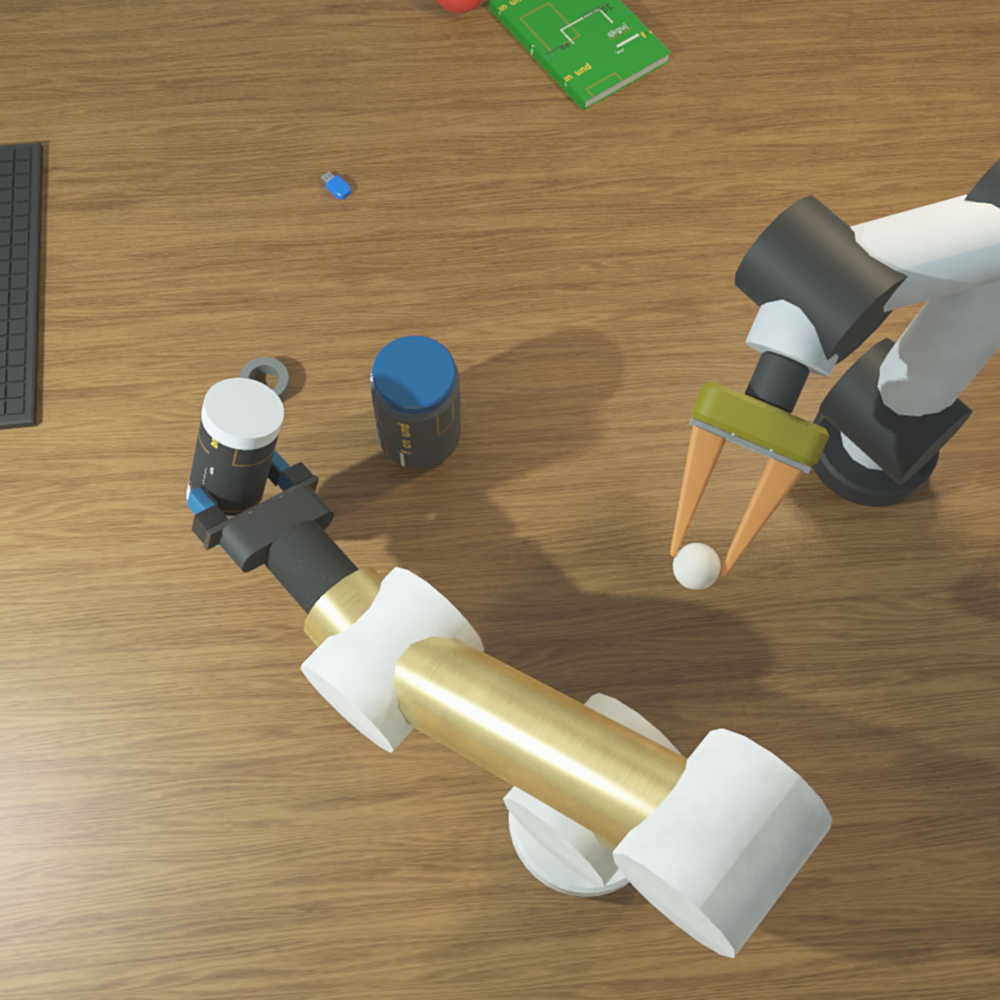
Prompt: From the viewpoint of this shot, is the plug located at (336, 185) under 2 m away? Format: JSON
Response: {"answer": true}

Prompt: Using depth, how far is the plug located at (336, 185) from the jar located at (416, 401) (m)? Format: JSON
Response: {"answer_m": 0.4}

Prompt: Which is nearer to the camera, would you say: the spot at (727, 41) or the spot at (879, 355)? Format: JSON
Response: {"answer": "spot at (879, 355)"}

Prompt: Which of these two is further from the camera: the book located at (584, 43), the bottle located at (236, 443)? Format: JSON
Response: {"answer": "book"}

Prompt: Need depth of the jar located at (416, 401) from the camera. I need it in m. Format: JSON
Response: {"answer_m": 1.2}

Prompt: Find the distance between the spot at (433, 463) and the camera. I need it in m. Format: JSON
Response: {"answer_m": 1.3}

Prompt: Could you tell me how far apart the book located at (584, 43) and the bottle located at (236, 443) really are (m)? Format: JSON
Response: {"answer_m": 0.7}

